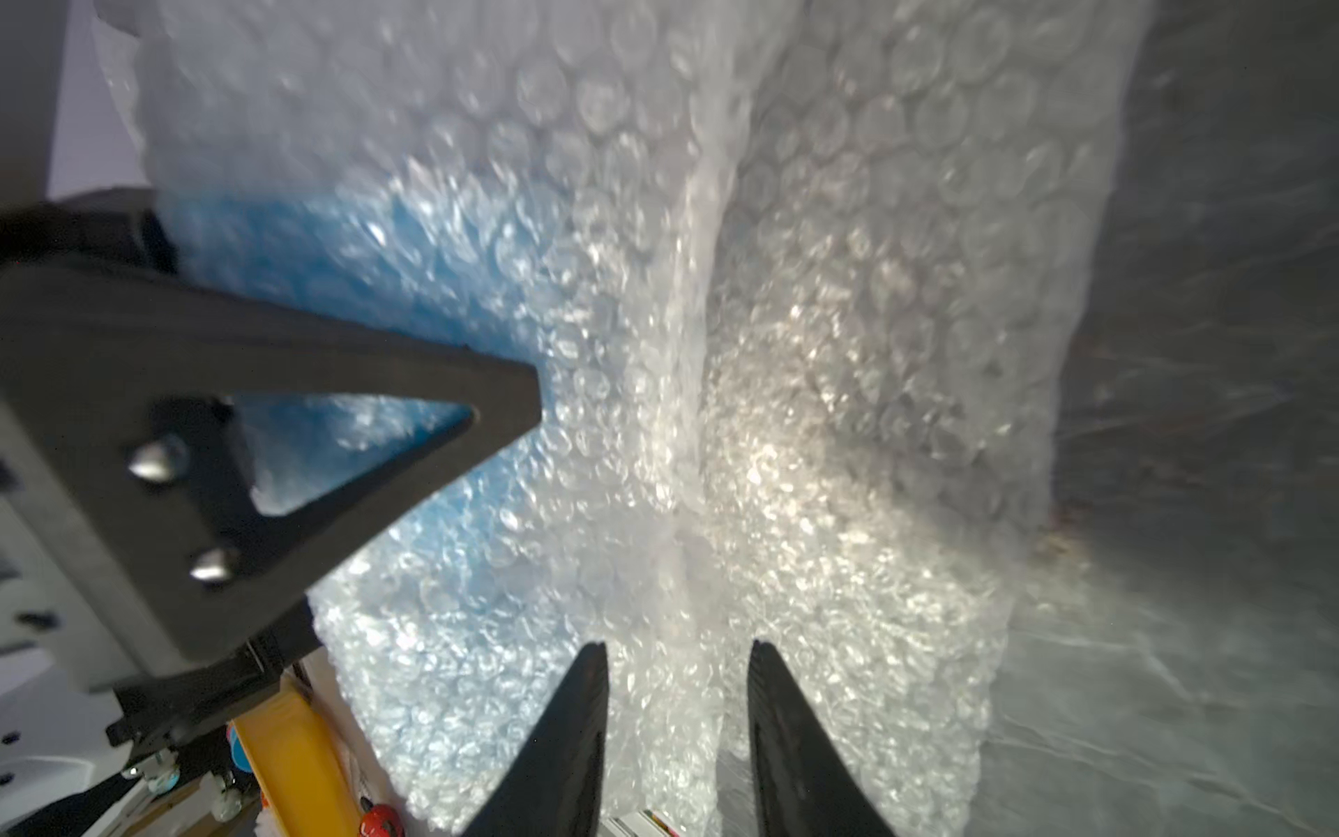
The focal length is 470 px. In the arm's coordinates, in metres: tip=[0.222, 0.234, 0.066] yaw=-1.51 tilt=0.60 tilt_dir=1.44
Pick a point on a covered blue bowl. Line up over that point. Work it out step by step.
Covered blue bowl: at (406, 290)
Going straight down, the gripper lands at: (781, 534)
Error right in the image ≈ -0.060 m
Error up in the image ≈ 0.068 m
Image right, in the arm's axes = (cos(yaw), sin(yaw)) = (cos(-1.51), sin(-1.51)) = (0.061, -0.998)
Image up, in the arm's axes = (-sin(yaw), cos(yaw)) = (0.998, 0.061)
Move = error right * image right + error up * image up = -0.060 * (0.061, -0.998) + 0.068 * (0.998, 0.061) = (0.064, 0.064) m
Target = tip + move = (0.222, 0.234) + (0.064, 0.064) = (0.286, 0.298) m
Distance to move = sqrt(0.064^2 + 0.064^2) = 0.091 m
Lined up to begin with (within 0.02 m)? 0.091 >= 0.02, so no
